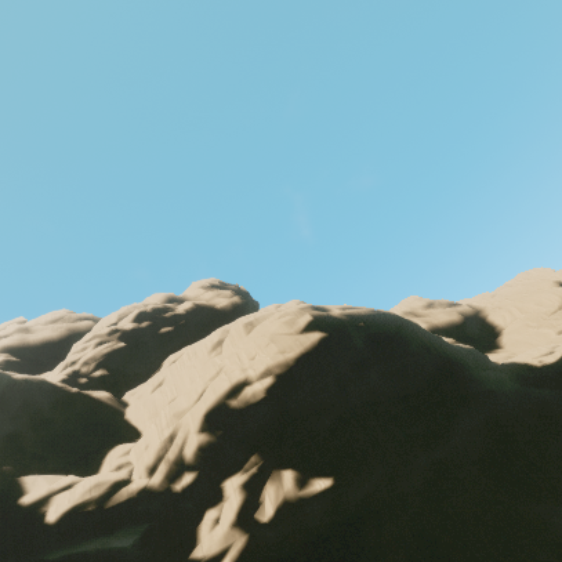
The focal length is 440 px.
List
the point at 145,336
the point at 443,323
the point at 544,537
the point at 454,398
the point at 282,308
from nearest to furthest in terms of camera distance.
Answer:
the point at 544,537, the point at 454,398, the point at 282,308, the point at 145,336, the point at 443,323

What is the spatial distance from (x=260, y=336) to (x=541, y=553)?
27243mm

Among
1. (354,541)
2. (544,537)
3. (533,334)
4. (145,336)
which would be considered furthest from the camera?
(533,334)

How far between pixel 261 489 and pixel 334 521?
568 cm

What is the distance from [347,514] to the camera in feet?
99.0

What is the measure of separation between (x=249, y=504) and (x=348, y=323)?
68.5 ft

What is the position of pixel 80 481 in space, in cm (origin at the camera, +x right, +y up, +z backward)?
(-1648, -1657, -3439)

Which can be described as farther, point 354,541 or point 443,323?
point 443,323

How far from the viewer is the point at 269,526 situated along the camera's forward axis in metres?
29.1

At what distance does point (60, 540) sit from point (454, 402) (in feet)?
113

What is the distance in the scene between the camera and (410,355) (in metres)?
44.2

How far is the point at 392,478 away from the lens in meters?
32.8

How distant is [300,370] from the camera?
37.2 metres

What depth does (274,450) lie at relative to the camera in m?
32.4

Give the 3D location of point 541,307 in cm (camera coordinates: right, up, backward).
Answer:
(4115, -457, -7056)

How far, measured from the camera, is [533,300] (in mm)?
72677

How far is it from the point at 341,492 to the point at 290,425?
6312 millimetres

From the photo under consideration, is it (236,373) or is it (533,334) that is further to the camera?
(533,334)

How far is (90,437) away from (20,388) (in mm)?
9860

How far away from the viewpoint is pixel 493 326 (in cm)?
7576

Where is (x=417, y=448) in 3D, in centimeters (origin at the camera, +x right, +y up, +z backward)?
(1155, -1426, -3621)

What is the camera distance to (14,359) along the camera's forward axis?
63.6m

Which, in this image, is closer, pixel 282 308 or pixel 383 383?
pixel 383 383
